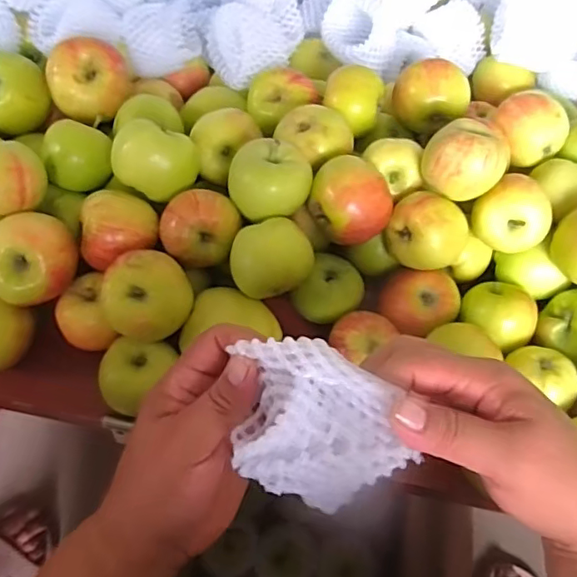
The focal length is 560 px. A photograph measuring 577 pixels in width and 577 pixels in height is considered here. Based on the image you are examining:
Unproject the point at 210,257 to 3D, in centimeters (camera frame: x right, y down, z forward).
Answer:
(-6.0, -2.4, 43.0)

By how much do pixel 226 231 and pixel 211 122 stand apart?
0.10m

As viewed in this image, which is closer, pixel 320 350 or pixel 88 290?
pixel 320 350

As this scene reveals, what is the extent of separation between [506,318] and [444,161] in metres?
0.14

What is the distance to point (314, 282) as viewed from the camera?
17.29 inches

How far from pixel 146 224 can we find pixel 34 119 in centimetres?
16.5

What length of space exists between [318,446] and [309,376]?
0.04m

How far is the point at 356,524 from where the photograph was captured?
0.71 m

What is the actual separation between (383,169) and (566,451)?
0.27m

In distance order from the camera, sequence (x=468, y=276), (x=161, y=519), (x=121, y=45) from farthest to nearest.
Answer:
(x=121, y=45) > (x=468, y=276) > (x=161, y=519)

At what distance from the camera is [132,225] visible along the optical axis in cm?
42.2

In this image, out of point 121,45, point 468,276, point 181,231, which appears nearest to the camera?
point 181,231

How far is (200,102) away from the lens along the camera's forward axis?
1.729 feet

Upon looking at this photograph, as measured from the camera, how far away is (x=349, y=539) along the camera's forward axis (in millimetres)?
713

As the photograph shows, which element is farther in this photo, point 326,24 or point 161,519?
point 326,24

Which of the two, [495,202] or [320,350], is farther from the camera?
[495,202]

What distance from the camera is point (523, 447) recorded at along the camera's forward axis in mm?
239

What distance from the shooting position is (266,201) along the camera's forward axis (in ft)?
1.38

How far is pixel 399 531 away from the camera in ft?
2.30

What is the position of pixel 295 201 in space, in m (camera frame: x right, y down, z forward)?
(0.006, -0.067, 0.431)

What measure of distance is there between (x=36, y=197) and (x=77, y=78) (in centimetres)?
12.1

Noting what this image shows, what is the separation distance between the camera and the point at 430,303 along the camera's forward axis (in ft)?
1.48

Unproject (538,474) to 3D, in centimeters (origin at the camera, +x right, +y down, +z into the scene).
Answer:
(10.5, 7.8, 23.5)
